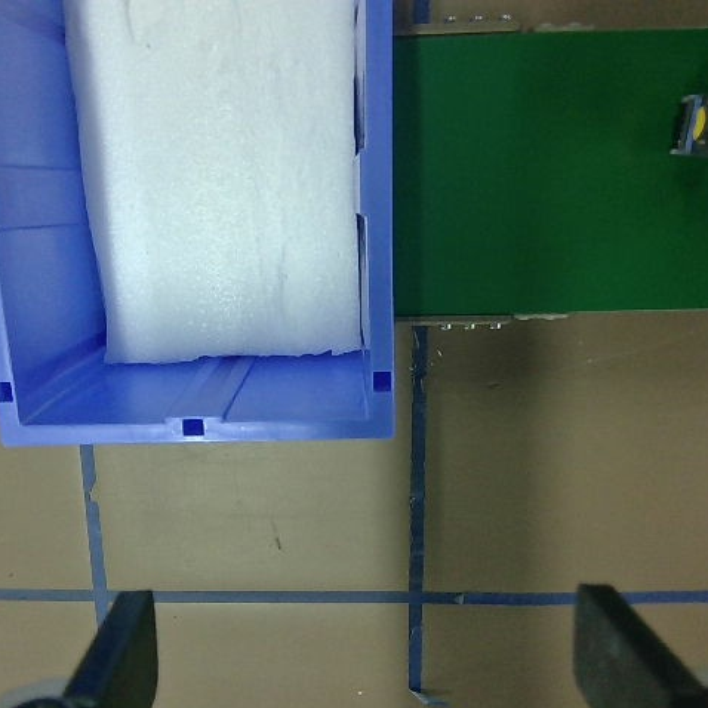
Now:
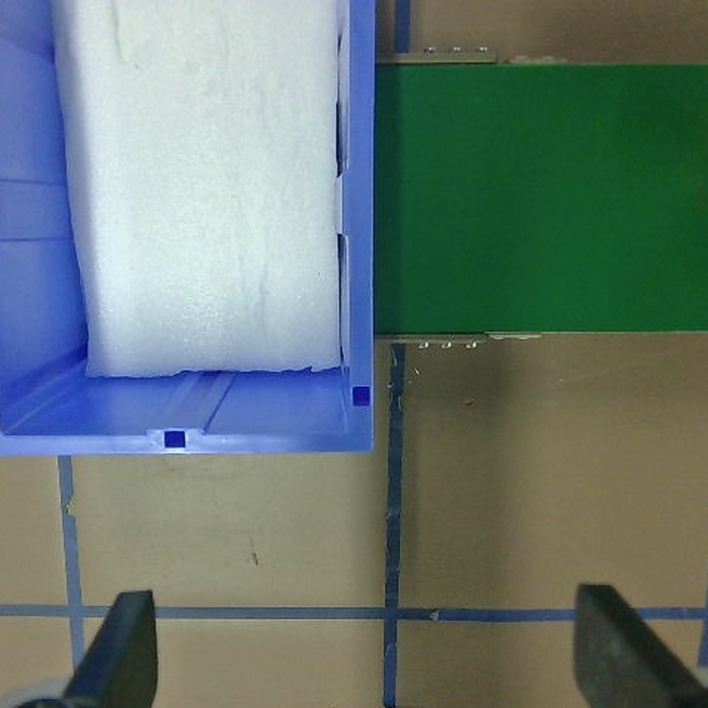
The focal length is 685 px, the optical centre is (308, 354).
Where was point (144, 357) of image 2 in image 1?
[162, 343]
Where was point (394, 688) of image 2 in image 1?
[420, 671]
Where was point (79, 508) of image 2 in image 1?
[101, 495]
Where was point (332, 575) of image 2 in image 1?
[356, 559]
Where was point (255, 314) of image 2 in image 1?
[274, 298]
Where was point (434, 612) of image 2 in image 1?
[459, 596]
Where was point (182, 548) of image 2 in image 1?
[205, 533]
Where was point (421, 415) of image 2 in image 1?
[444, 398]
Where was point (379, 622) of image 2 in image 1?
[404, 606]
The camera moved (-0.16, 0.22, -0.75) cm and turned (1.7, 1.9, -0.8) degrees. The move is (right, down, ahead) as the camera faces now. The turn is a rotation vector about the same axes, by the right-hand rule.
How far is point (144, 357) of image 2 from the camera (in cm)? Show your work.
Match in image 1: (162, 343)
Lens distortion: small
With the camera's turn undone = (162, 343) rotated by (-1.7, -1.9, 0.8) degrees = (138, 361)
Shift in x = 138 − 144 = -6 px, too small to triangulate
Depth ≈ 43.2 cm
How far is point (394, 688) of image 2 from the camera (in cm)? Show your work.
Match in image 1: (420, 671)
Lens distortion: small
With the camera's turn undone = (420, 671) rotated by (-1.7, -1.9, 0.8) degrees = (394, 696)
Shift in y = 696 − 688 = 8 px, too small to triangulate
Depth ≈ 52.7 cm
